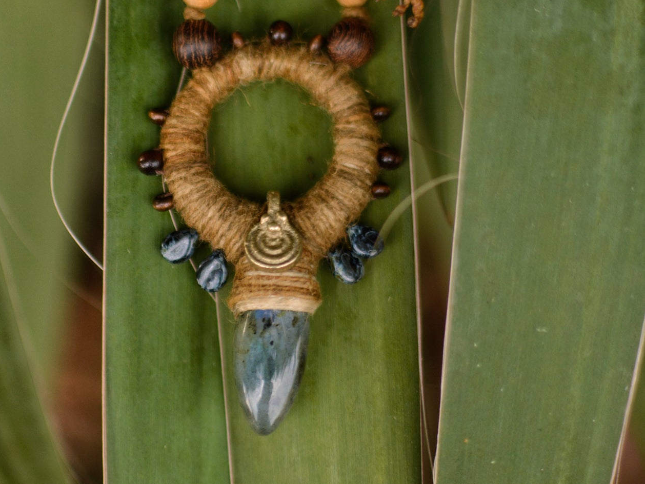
Prompt: need width of the labradorite stone at (x=268, y=363)
In inches, please. Tell me briefly.
Response: Maybe 0.5 inches.

Prompt: need width of the brass charm
In inches, please. Tell me briefly.
Response: Maybe 0.4 inches.

Prompt: need width of the pendant at (x=279, y=228)
In inches, please. Tell me briefly.
Response: Maybe 1.6 inches.

Prompt: If I drew a straight line from the brass charm at (x=273, y=239) to the pendant at (x=279, y=228), how long would it be? In inches, please. Tell me briefly.
Response: ~0.1 inches

Prompt: What is the longest measurement of the labradorite stone at (x=268, y=363)? In inches, please. Tell me briefly.
Response: close to 0.9 inches

Prompt: In the real world, how long is the pendant at (x=279, y=228)? In inches, please. Tell me briefly.
Response: Best guess, 3.1 inches.

